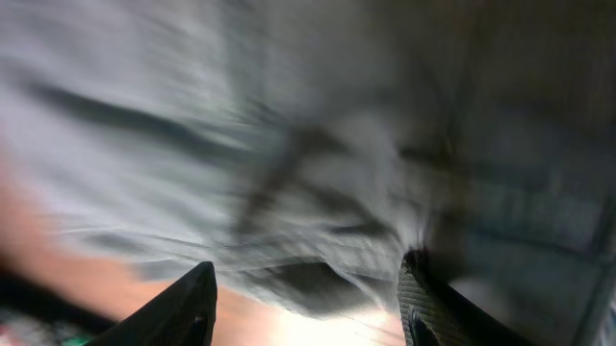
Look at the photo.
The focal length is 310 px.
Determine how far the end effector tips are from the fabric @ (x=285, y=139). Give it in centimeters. The separation between the fingertips and the fabric @ (x=285, y=139) measures 4.8cm.
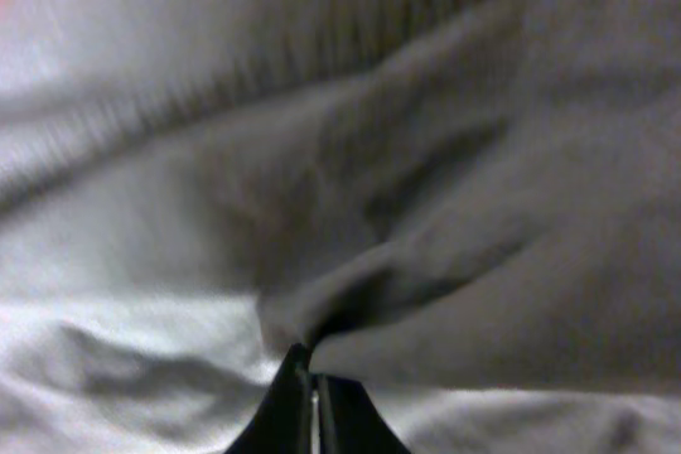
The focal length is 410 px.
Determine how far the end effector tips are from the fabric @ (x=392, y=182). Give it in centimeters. The separation between the fingertips and the fabric @ (x=392, y=182) measures 6.3cm.
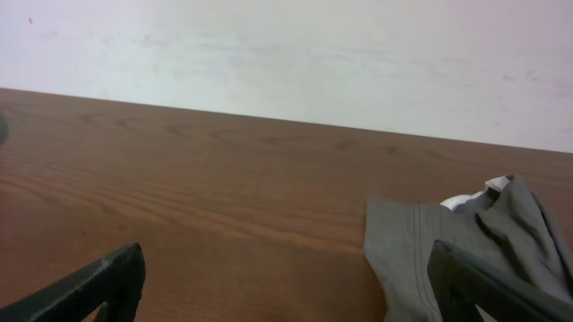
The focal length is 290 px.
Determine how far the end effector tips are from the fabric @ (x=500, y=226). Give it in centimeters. The separation between the fingertips and the fabric @ (x=500, y=226) measures 33.0cm.
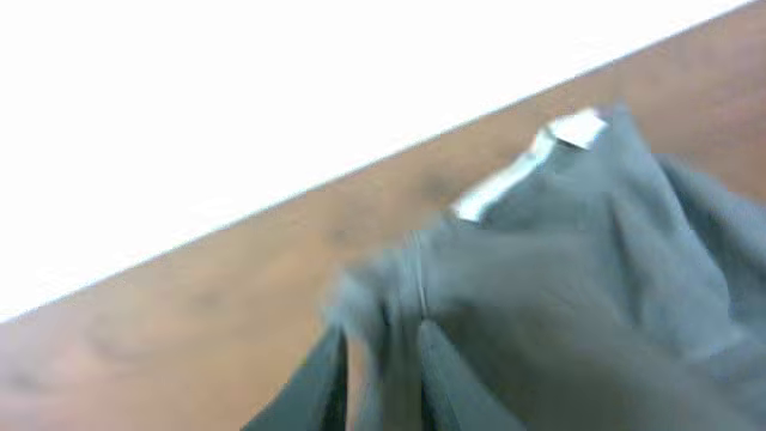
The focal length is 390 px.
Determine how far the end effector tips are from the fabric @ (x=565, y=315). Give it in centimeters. The separation between the fingertips and the fabric @ (x=565, y=315) measures 17.4cm.
